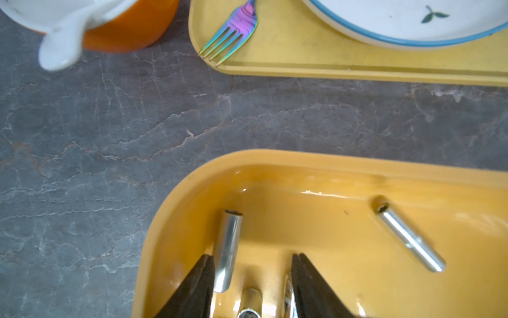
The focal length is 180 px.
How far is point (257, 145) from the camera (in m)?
0.14
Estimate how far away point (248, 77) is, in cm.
14.4
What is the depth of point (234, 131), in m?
0.14
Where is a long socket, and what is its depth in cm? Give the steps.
Position in the image: (227, 253)
Edge pixels: (213, 249), (237, 254)
Size in the image = sqrt((237 - 213)**2 + (254 - 249)**2) = 25 px
Real size ~ 1.6 cm
Depth = focal length * real size / size in the image = 180 * 1.6 / 25 = 11.5 cm
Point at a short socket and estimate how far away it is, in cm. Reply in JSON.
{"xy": [250, 300], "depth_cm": 11.8}
